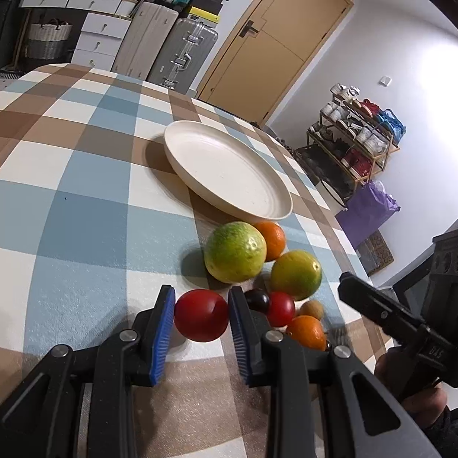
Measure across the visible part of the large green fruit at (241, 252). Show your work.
True size: about 4.7 cm
Edges: (204, 252), (266, 252)
Apparent size = 266 - 204 = 62 px
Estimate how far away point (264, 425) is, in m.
0.118
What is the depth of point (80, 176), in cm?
18.3
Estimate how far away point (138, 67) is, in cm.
135.2
